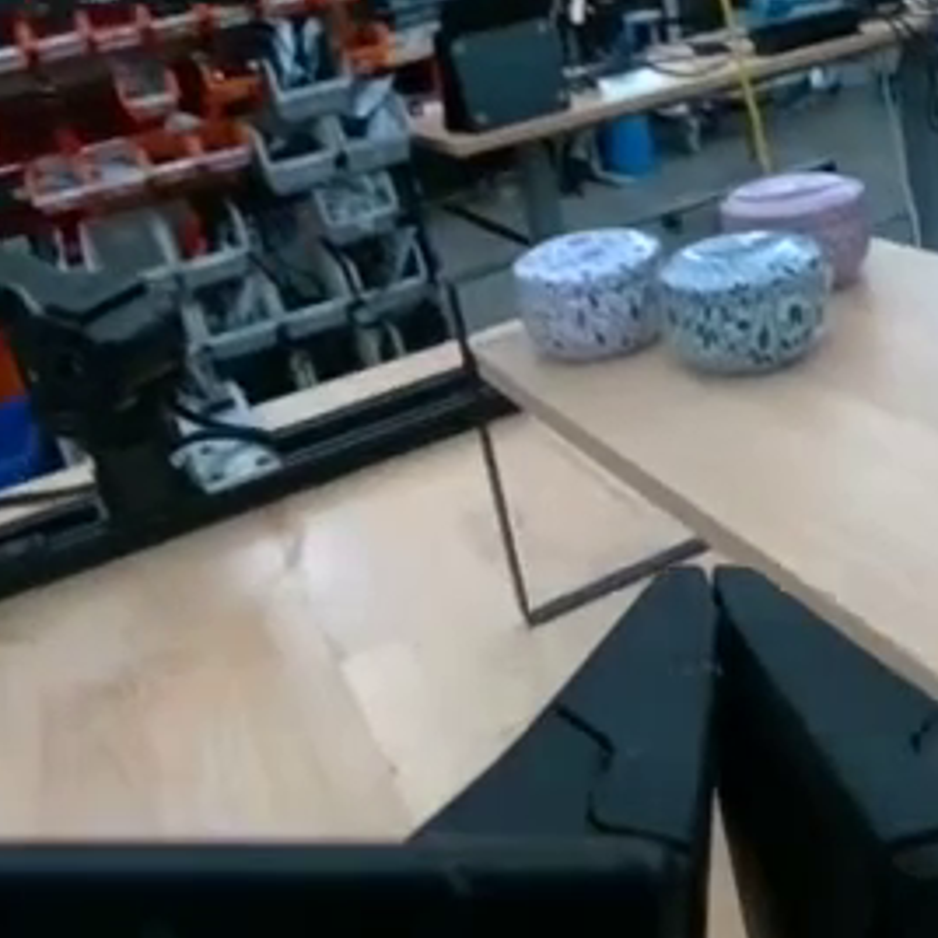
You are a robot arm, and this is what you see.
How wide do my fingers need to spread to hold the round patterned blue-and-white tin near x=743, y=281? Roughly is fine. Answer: The width of the round patterned blue-and-white tin near x=743, y=281 is 6 cm.
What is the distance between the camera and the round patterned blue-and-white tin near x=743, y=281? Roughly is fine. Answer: From the look of it, the round patterned blue-and-white tin near x=743, y=281 is 40 cm from the camera.
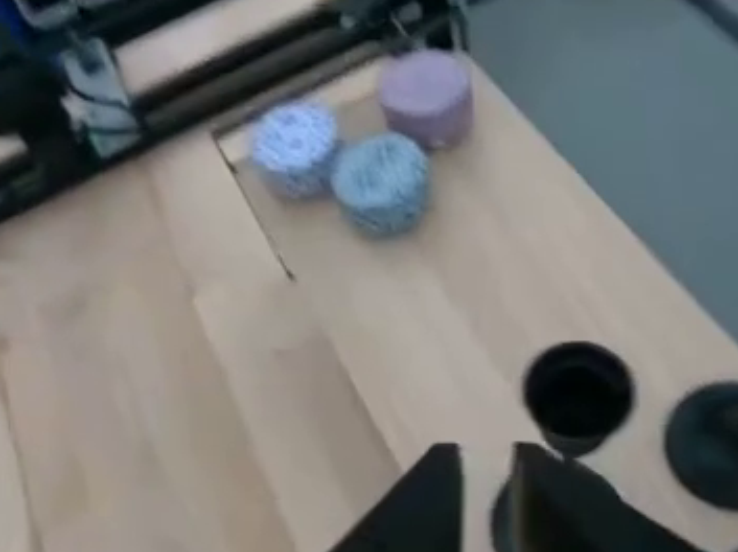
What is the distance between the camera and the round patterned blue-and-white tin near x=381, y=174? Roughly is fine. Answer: From the look of it, the round patterned blue-and-white tin near x=381, y=174 is 42 cm from the camera.
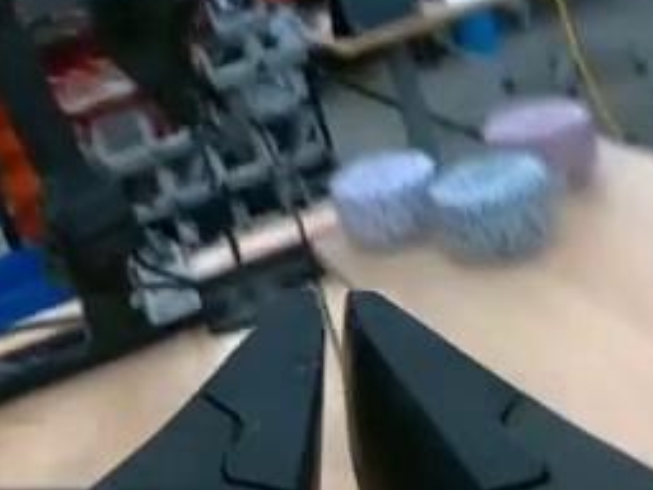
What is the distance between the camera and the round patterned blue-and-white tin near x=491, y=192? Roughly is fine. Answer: From the look of it, the round patterned blue-and-white tin near x=491, y=192 is 41 cm from the camera.
